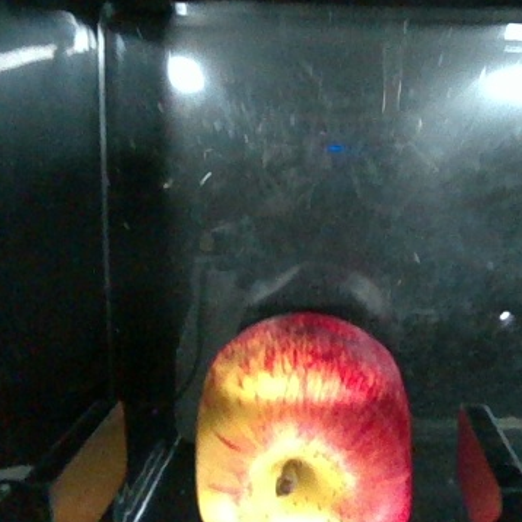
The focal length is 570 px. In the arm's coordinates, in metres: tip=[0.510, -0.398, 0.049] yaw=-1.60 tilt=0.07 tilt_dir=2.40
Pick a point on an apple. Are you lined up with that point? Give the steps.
Apple: at (304, 462)
Going straight down, the gripper lands at: (291, 435)
Gap right in the image ≈ 0.005 m
Gap up in the image ≈ 0.001 m
Image right, in the arm's axes = (cos(yaw), sin(yaw)) = (cos(-1.60), sin(-1.60)) = (-0.029, -1.000)
Image up, in the arm's axes = (-sin(yaw), cos(yaw)) = (1.000, -0.029)
Move = gap right · image right + gap up · image up = 0.005 · (-0.029, -1.000) + 0.001 · (1.000, -0.029) = (0.001, -0.005) m
Goal = tip + move = (0.510, -0.398) + (0.001, -0.005) = (0.511, -0.403) m
Distance to move = √(0.001² + (-0.005)²) = 0.005 m
Lined up (within 0.02 m)? 0.005 < 0.02, so yes
